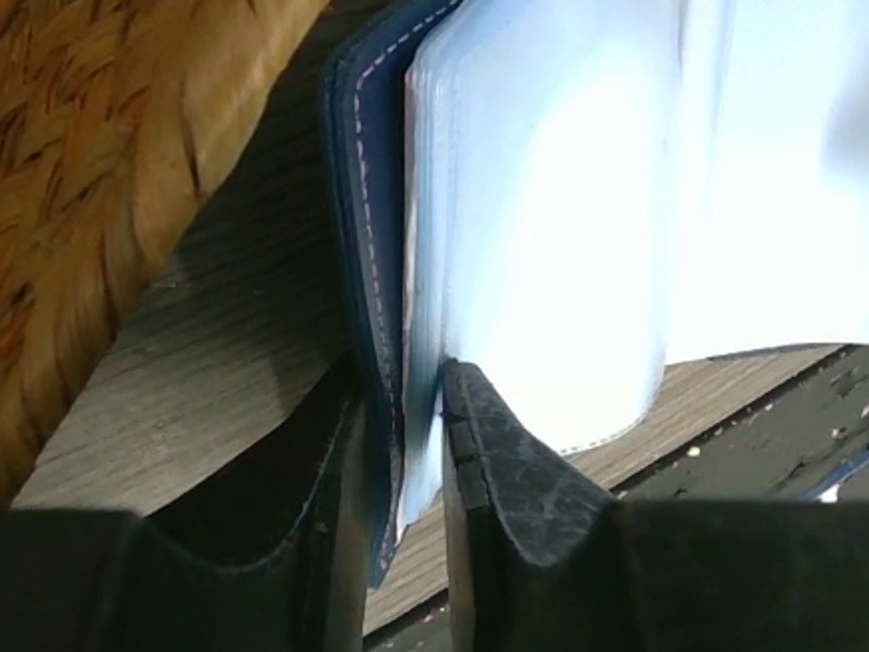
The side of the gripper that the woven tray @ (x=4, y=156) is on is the left.
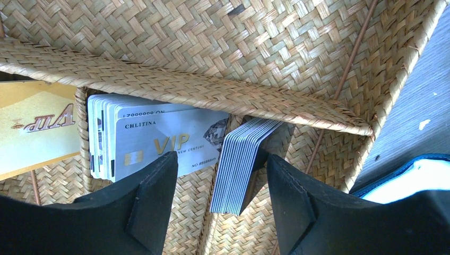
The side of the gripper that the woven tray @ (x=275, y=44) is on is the right.
